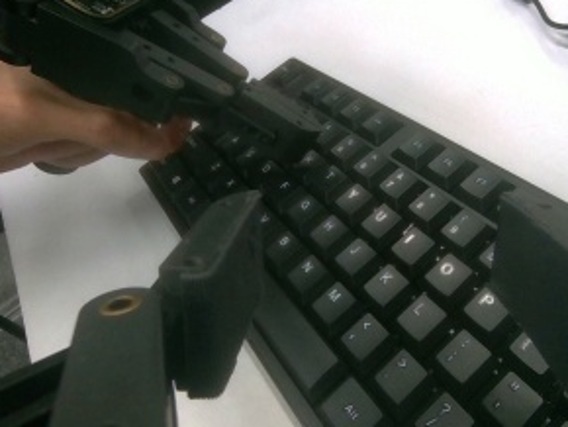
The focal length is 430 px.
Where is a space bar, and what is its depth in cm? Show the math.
Pixel: (304, 353)
Edges: (274, 351), (309, 325)
Size in pixels = √((309 - 274)² + (351 - 325)²) = 44 px
Physical size ≈ 1.6 cm
Depth = focal length × physical size / size in pixels = 430 × 1.6 / 44 = 15.6 cm
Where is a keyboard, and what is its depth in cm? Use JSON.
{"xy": [390, 343], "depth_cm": 15.1}
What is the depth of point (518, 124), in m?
0.23
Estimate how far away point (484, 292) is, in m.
0.15
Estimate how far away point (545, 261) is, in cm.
8.0
